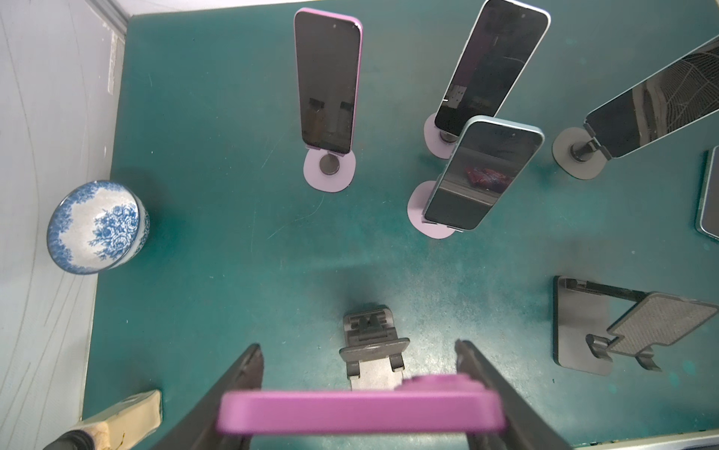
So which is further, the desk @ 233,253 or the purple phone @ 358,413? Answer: The desk.
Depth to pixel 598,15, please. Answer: 47.2 centimetres.
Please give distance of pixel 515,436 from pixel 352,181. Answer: 35.7 centimetres.
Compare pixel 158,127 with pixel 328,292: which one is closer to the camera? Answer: Pixel 328,292.
